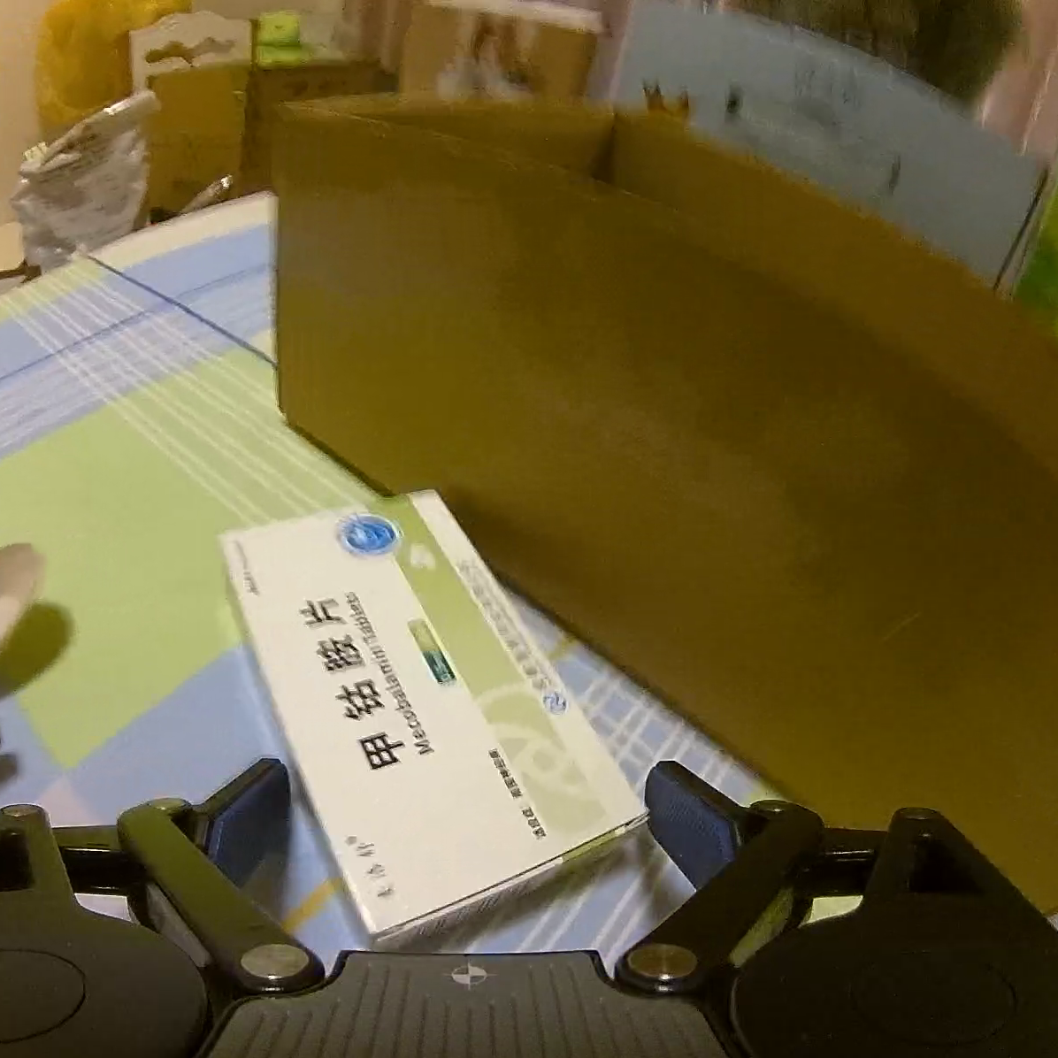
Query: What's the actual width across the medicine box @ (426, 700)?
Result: 66 mm
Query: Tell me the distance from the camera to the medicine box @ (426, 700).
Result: 152 mm
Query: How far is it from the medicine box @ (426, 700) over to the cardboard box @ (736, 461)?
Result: 88 mm
